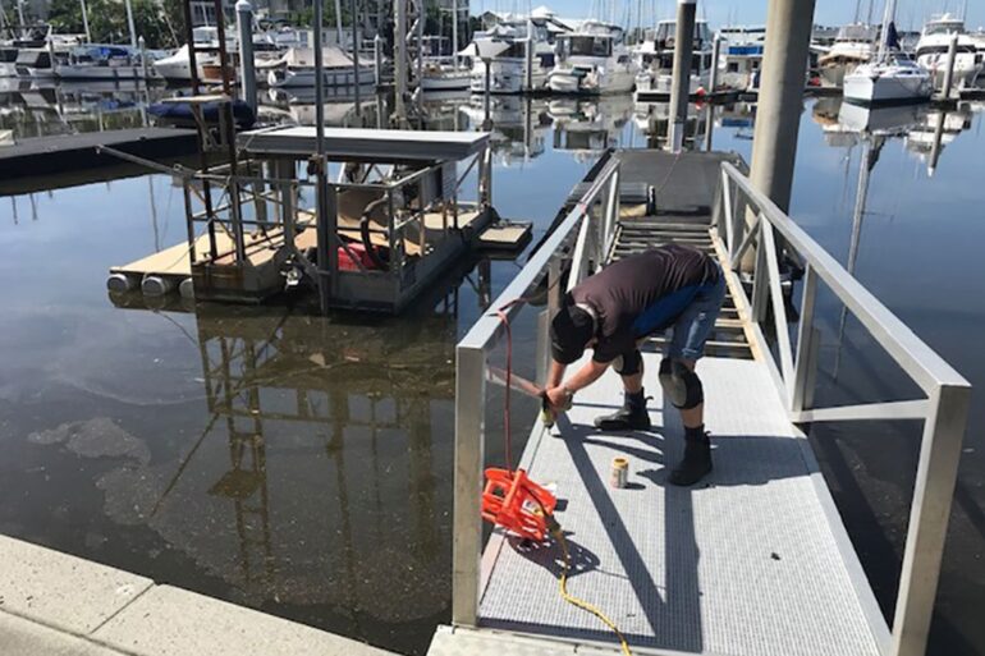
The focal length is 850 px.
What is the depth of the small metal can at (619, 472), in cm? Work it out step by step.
Opposite edges: (620, 456), (619, 488)
Real size ~ 15.7 cm
Apparent size = sqrt((620 - 619)**2 + (488 - 456)**2) = 32 px
Distance from the camera = focal length * real size / apparent size = 850 * 15.7 / 32 = 417.0 cm
